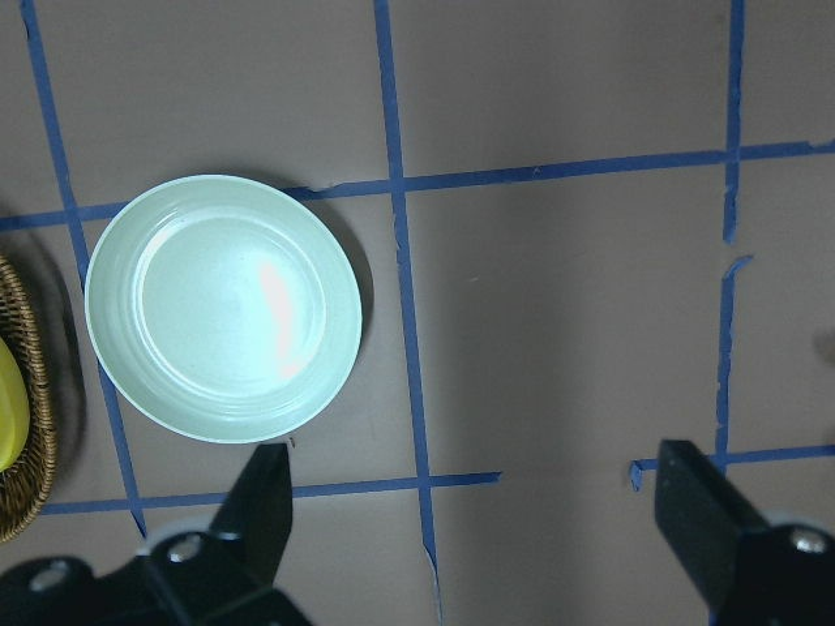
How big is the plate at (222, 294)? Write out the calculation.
True span ≈ 19.4 cm
Edge pixels: (85, 308), (359, 308)
Span in the image = 359 − 85 = 274 px
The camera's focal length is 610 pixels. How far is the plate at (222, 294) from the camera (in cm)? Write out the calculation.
Distance from the camera = focal length × true span / span in the image = 610 × 19.4 / 274 = 43.2 cm
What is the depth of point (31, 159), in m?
0.431
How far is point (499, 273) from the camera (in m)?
0.449
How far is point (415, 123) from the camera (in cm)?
42.4
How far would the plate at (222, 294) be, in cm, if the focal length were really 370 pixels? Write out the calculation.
Distance from the camera = focal length × true span / span in the image = 370 × 19.4 / 274 = 26.2 cm
